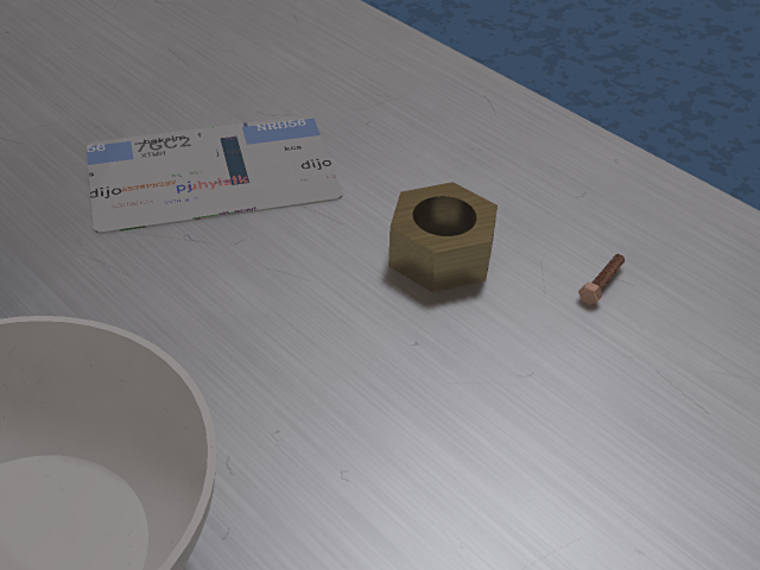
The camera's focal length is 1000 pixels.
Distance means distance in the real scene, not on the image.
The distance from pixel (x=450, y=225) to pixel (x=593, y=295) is 5 cm.
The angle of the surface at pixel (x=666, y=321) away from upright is 90°.
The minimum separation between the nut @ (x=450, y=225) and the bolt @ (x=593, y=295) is 3 cm.
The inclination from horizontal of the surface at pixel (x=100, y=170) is 0°.
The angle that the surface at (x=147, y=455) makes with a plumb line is 38°.
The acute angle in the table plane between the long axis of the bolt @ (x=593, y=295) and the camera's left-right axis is 54°.
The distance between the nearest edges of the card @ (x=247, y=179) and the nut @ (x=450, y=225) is 3 cm.
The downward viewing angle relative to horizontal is 43°.
